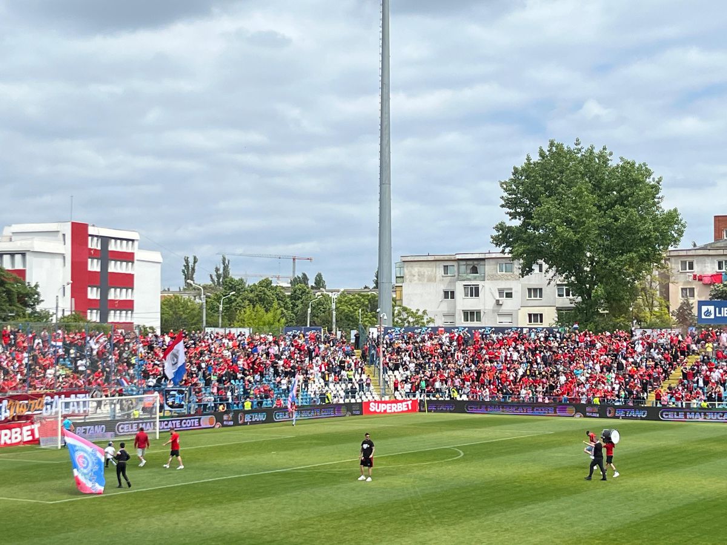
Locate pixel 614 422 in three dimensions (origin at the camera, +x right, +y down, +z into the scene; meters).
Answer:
(14.75, 8.85, 53.06)

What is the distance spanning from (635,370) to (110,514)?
44.1 m

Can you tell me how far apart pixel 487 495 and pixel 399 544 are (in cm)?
744

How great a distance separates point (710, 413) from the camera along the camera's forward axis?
175 feet

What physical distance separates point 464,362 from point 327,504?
139ft

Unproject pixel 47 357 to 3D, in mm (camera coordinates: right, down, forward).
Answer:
(-16147, 4350, 46156)

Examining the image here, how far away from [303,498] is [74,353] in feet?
80.1

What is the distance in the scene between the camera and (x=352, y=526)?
889 inches

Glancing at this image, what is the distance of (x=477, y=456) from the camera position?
1462 inches

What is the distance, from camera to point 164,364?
4869 cm

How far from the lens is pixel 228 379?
2269 inches

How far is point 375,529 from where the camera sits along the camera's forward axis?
22.2m

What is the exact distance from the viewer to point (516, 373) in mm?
64438

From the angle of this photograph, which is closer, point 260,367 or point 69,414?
point 69,414

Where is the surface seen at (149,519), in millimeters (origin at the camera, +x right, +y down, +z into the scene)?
(-5573, 6440, 23500)

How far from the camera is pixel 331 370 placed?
214 ft

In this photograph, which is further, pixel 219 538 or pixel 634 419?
pixel 634 419

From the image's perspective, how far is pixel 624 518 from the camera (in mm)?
23438

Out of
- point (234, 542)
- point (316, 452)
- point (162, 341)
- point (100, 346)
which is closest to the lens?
point (234, 542)

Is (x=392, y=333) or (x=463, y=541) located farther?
(x=392, y=333)

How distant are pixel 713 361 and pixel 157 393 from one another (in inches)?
1482

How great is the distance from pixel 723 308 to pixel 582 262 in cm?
1804

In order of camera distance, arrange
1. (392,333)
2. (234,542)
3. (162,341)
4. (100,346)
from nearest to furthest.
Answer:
(234,542) < (100,346) < (162,341) < (392,333)
